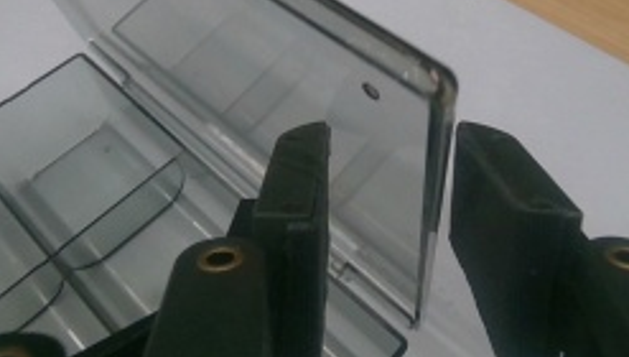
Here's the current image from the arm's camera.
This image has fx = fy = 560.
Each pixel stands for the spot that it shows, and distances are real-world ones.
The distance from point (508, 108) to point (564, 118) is 0.027 m.
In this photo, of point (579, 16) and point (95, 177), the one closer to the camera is point (95, 177).
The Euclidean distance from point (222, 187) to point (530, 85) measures 0.161 m.
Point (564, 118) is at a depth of 0.263 m.
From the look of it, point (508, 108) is 0.267 m from the camera.
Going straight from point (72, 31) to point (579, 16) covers 0.297 m.
